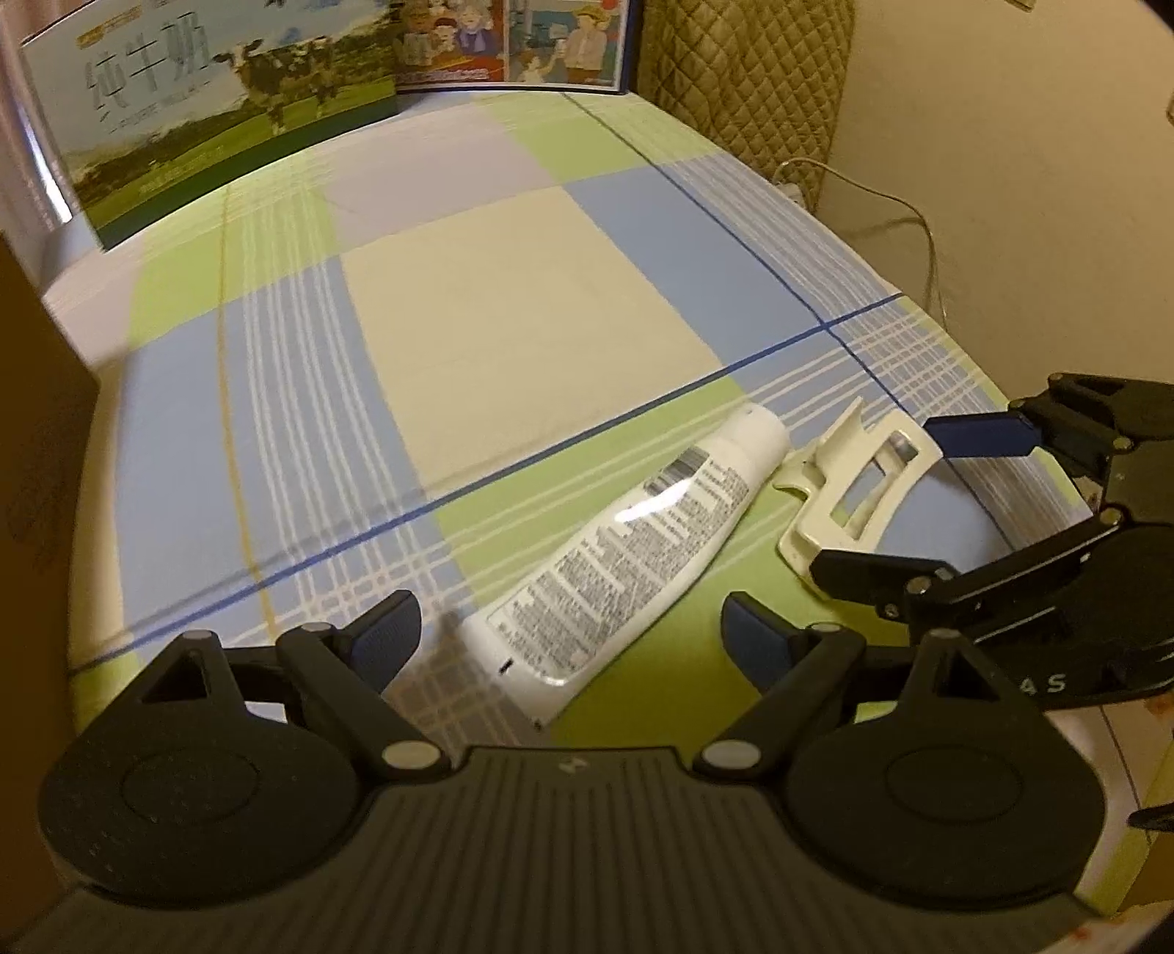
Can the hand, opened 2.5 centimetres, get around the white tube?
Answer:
No.
